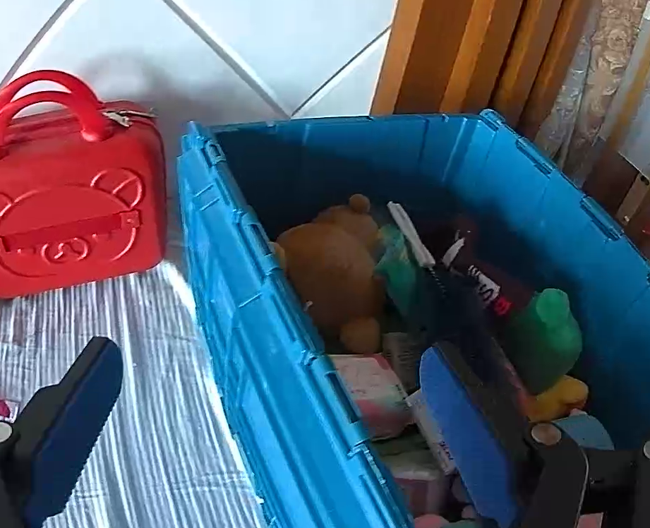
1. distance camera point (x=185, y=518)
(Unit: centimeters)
39.9 centimeters
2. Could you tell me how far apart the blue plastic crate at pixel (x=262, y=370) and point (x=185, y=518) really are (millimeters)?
291 millimeters
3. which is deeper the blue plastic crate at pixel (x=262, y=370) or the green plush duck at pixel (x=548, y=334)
The green plush duck
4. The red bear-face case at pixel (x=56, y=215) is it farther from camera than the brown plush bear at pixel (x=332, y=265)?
Yes
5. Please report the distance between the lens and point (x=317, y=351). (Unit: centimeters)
23.1 centimeters
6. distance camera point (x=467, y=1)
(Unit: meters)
0.604 meters
